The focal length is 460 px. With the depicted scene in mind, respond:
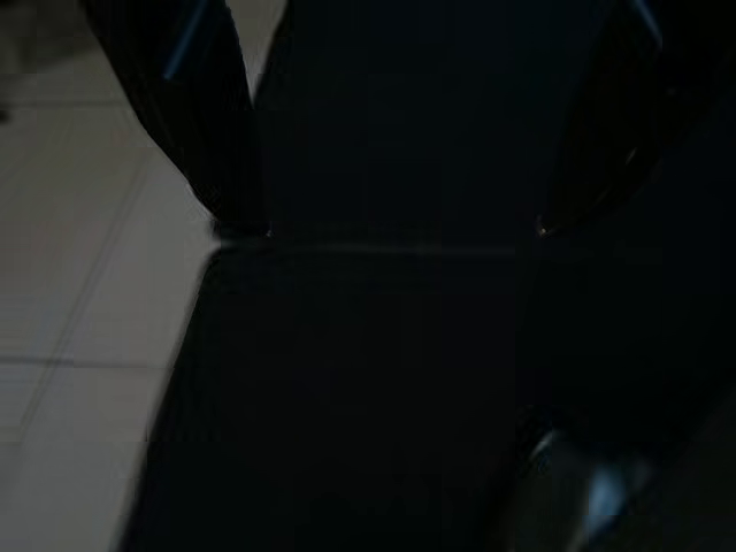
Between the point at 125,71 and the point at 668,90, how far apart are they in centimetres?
8.0

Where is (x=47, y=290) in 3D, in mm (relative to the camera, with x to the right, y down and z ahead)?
(-542, 10, 778)

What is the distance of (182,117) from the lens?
72mm

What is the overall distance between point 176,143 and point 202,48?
0.052 ft

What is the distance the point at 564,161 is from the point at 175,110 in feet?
0.251

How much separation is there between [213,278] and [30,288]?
33.6cm

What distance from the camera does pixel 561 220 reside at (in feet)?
0.341

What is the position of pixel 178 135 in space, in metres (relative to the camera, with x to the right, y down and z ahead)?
(-0.031, -0.024, 0.076)

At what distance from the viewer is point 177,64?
2.62 inches

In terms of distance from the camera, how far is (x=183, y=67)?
0.067 metres

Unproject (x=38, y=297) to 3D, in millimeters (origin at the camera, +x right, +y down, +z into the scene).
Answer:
(-554, 22, 774)

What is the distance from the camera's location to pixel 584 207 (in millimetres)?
94

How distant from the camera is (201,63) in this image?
0.227 ft

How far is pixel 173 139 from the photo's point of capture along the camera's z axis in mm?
77

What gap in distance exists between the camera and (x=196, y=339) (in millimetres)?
675

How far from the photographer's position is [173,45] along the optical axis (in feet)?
0.217
